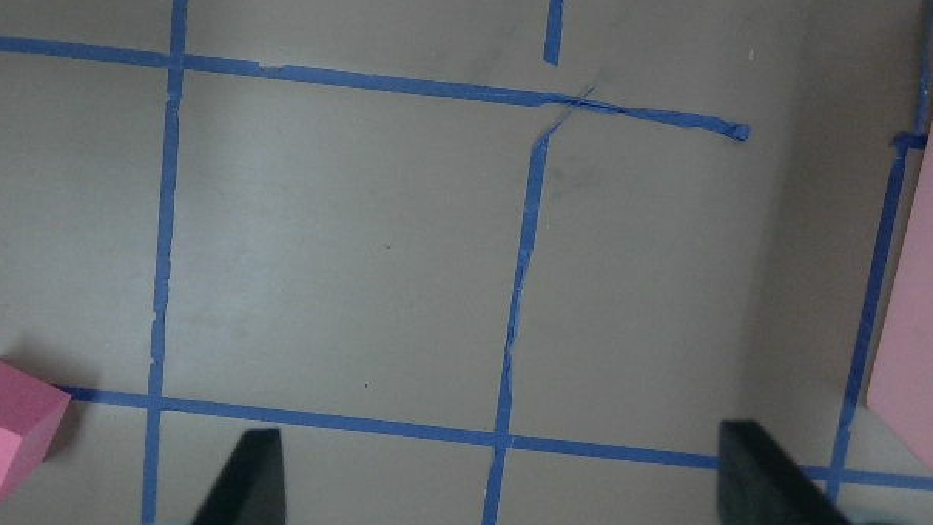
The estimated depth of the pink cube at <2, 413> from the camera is 45.2 centimetres.
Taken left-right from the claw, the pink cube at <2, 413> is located 29.3 centimetres to the left.
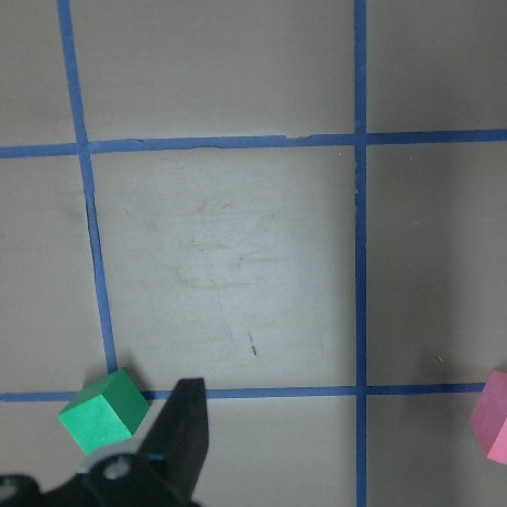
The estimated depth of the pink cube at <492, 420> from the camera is 46.1 centimetres.
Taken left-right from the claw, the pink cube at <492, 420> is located 13.4 centimetres to the right.
